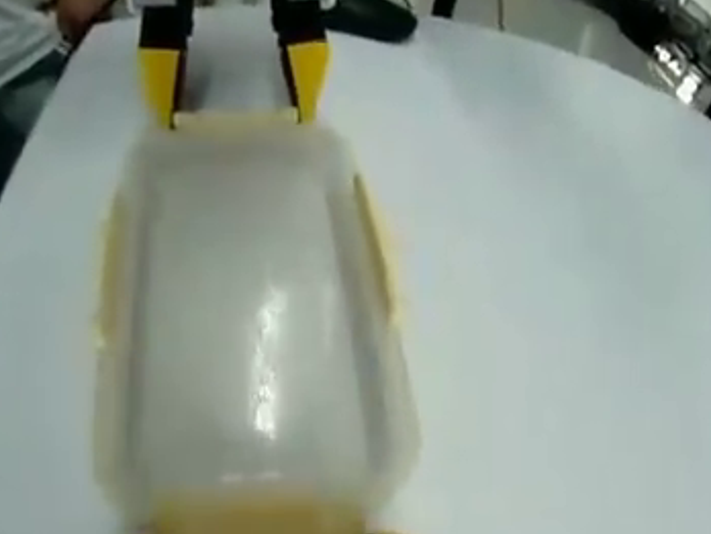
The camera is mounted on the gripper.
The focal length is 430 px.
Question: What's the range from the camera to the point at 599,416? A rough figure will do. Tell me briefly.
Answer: The estimated depth of the point at 599,416 from the camera is 7 in.

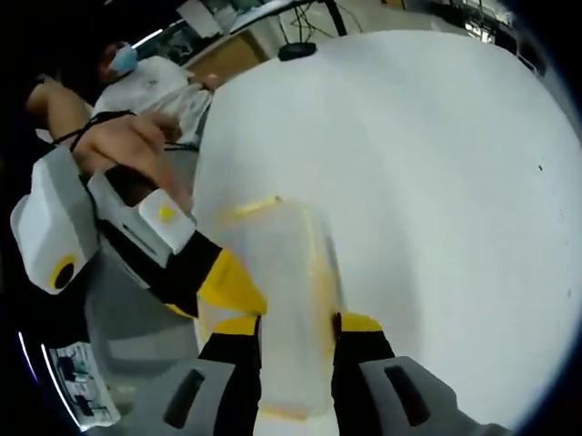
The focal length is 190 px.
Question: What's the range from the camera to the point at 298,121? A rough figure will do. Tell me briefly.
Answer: The estimated depth of the point at 298,121 from the camera is 10 in.

